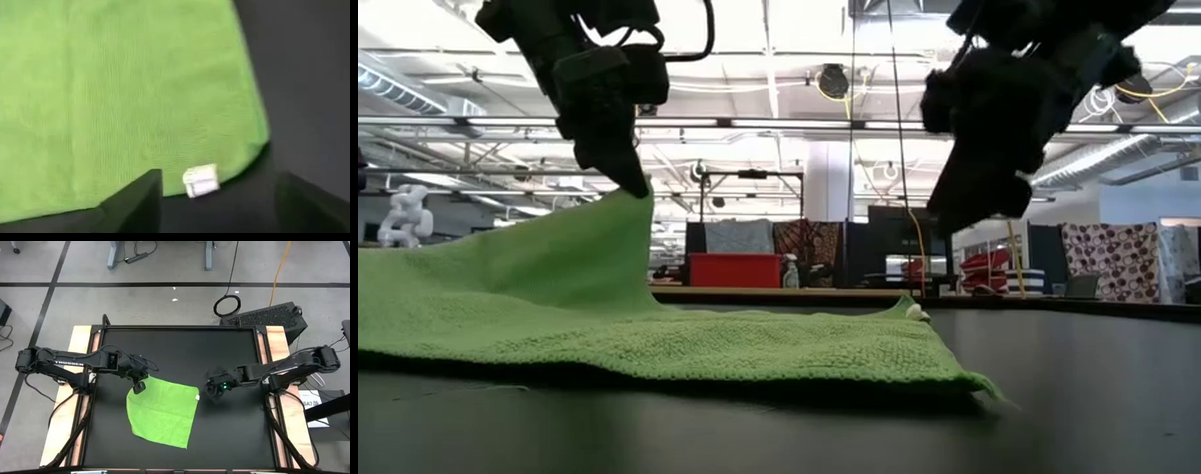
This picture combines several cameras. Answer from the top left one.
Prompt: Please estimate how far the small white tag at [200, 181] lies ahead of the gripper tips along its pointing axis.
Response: ~7.9cm

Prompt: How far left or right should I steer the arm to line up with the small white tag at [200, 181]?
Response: left by 0.6cm

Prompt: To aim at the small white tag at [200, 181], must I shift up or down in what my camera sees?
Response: down

